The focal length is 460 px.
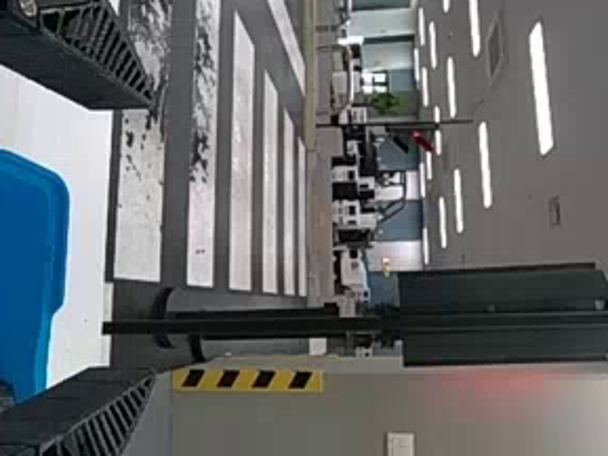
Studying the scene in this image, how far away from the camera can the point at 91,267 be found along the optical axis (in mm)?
574

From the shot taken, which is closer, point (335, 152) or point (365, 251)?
point (335, 152)

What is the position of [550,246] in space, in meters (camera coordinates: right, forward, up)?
(2.340, 4.232, -0.181)

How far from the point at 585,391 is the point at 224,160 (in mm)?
2580

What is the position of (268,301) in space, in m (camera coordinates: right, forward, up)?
(-0.344, 4.443, -0.717)

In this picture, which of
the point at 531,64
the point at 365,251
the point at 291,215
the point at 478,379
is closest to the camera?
the point at 478,379

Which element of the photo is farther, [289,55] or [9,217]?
[289,55]

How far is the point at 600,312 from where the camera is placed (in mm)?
1412

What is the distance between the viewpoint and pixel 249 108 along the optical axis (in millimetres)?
3957

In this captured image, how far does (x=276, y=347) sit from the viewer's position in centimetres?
473.1

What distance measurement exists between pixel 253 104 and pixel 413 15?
21.350ft

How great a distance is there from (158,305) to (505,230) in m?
4.75

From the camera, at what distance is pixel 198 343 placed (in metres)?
2.72

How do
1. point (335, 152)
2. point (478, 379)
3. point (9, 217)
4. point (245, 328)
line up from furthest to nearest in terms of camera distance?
point (335, 152) > point (478, 379) > point (245, 328) > point (9, 217)

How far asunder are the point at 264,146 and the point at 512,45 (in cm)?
324.3

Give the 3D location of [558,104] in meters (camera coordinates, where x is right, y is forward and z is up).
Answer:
(2.244, 3.933, 1.095)

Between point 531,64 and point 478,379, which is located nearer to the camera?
point 478,379

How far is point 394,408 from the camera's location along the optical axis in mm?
2157

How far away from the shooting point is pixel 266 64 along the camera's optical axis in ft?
15.24

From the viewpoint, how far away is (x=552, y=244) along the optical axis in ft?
13.74

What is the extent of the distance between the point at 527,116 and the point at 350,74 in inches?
221.06

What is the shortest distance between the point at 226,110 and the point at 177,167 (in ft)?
3.24

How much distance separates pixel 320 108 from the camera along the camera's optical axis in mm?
7572
